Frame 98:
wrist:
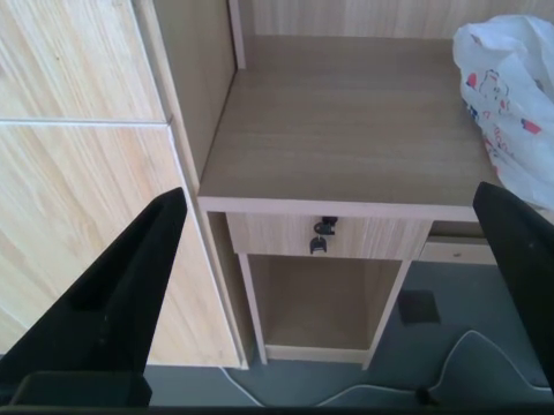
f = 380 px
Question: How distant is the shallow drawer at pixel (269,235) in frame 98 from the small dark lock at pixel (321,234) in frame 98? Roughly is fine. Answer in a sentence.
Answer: The shallow drawer at pixel (269,235) in frame 98 lies at a distance from the small dark lock at pixel (321,234) in frame 98 of about 8 cm.

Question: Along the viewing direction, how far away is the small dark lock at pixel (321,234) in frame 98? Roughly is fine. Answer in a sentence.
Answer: Relative to the camera, the small dark lock at pixel (321,234) in frame 98 sits at a depth of 53 cm.

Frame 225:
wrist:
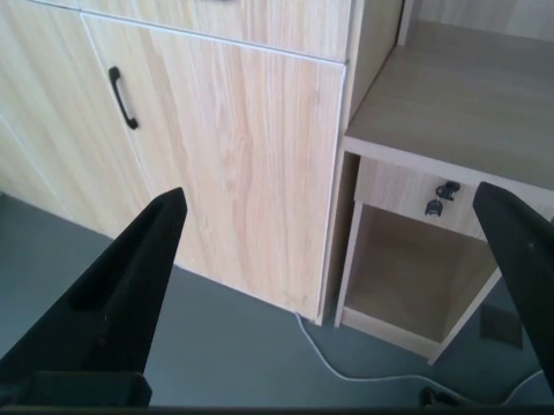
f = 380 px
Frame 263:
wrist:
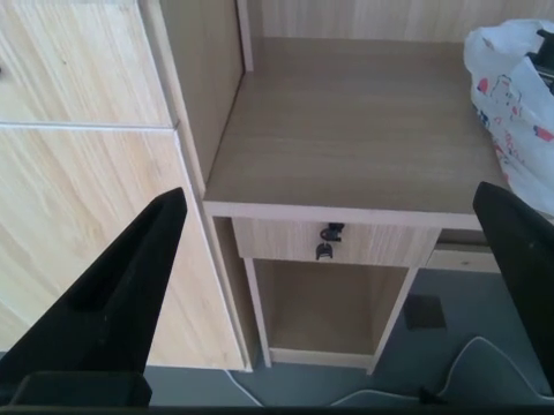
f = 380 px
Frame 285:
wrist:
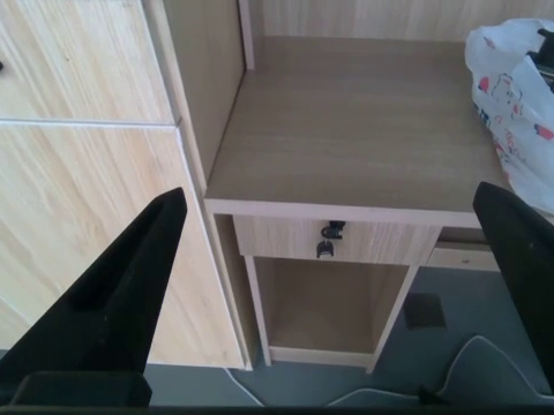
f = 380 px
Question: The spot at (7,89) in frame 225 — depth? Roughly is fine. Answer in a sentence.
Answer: Relative to the camera, the spot at (7,89) in frame 225 sits at a depth of 84 cm.

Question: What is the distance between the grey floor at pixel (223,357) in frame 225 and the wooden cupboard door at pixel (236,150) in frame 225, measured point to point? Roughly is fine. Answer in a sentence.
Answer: The actual distance between the grey floor at pixel (223,357) in frame 225 and the wooden cupboard door at pixel (236,150) in frame 225 is close to 64 cm.

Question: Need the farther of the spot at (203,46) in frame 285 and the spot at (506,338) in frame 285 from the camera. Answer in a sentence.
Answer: Between the spot at (203,46) in frame 285 and the spot at (506,338) in frame 285, the one lying at greater depth is the spot at (506,338) in frame 285.

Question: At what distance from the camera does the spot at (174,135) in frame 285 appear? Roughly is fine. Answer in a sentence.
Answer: The spot at (174,135) in frame 285 has a depth from the camera of 41 cm.

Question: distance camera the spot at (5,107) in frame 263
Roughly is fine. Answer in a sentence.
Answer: The camera is separated from the spot at (5,107) in frame 263 by 40 cm.

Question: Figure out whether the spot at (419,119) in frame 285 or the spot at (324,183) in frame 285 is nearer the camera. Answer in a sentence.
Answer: Looking at the spot at (324,183) in frame 285 and the spot at (419,119) in frame 285, what sits nearer the lens is the spot at (324,183) in frame 285.

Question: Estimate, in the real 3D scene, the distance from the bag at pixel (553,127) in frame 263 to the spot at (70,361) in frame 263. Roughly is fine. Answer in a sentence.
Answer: In the real scene, the bag at pixel (553,127) in frame 263 and the spot at (70,361) in frame 263 are separated by 50 cm, point to point.

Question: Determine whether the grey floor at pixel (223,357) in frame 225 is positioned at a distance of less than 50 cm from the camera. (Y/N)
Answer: N.

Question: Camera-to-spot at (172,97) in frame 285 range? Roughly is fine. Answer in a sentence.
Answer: The camera is separated from the spot at (172,97) in frame 285 by 39 cm.

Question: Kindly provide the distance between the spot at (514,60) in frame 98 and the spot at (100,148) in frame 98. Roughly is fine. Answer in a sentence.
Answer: The direct distance between the spot at (514,60) in frame 98 and the spot at (100,148) in frame 98 works out to 50 cm.

